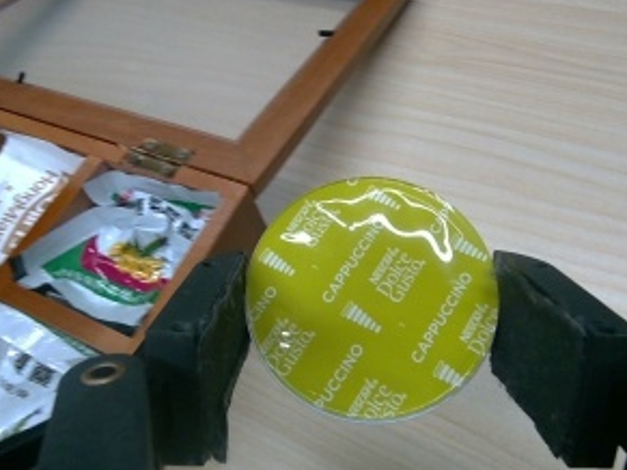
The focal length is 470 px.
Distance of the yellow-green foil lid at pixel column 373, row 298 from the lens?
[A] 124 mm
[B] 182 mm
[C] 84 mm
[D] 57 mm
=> [C]
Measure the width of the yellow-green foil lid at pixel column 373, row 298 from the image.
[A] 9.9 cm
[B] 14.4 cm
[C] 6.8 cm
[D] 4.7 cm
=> [D]
